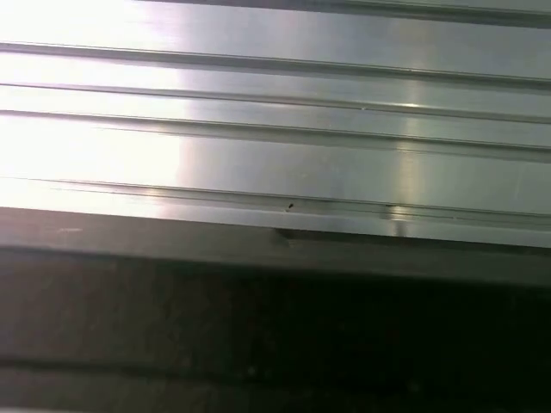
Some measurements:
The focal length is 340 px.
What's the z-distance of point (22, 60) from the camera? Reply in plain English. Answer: Measured from the camera, point (22, 60) is 20.4 centimetres away.
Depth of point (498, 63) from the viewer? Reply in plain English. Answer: The distance from the camera to point (498, 63) is 19.6 centimetres.
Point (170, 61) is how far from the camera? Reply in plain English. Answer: The camera's distance to point (170, 61) comes out to 20.2 centimetres.
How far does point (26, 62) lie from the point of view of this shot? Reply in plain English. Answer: The distance from the camera to point (26, 62) is 20.4 centimetres.
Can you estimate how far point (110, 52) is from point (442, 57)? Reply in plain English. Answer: Taking depth into account, point (442, 57) and point (110, 52) are 19.6 centimetres apart.
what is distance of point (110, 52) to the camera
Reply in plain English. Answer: Relative to the camera, point (110, 52) sits at a depth of 20.1 centimetres.
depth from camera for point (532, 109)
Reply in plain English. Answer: The depth of point (532, 109) is 20.2 centimetres.
